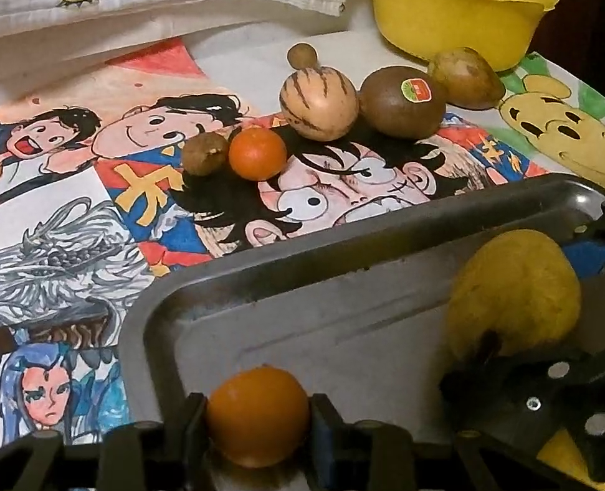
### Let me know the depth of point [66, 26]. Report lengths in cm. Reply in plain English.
From the look of it, point [66, 26] is 32 centimetres from the camera.

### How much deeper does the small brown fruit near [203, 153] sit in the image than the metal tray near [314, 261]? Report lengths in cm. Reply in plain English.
The extra depth of the small brown fruit near [203, 153] over the metal tray near [314, 261] is 5 centimetres.

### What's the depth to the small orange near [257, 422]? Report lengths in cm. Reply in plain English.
Relative to the camera, the small orange near [257, 422] sits at a depth of 13 centimetres.

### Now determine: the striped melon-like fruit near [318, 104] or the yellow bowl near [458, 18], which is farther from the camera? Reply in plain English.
When the striped melon-like fruit near [318, 104] and the yellow bowl near [458, 18] are compared by camera distance, the farther is the yellow bowl.

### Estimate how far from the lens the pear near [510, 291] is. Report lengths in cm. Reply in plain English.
In camera coordinates, the pear near [510, 291] has a depth of 15 centimetres.

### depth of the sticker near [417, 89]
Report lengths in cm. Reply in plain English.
The sticker near [417, 89] lies at roughly 30 centimetres from the camera.

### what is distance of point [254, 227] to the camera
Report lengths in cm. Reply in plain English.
The estimated depth of point [254, 227] from the camera is 25 centimetres.

